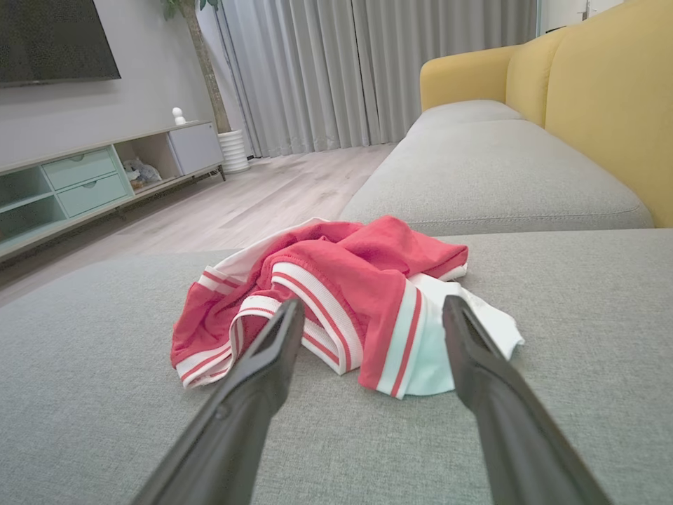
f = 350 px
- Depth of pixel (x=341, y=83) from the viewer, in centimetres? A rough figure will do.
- about 350 cm
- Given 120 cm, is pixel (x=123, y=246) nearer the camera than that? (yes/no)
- no
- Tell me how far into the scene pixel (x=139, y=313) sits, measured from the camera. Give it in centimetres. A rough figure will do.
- about 37 cm
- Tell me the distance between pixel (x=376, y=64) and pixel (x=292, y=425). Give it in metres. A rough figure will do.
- about 3.67 m
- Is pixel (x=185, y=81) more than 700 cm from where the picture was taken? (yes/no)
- no
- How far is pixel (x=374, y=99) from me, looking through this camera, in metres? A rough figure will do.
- about 3.47 m
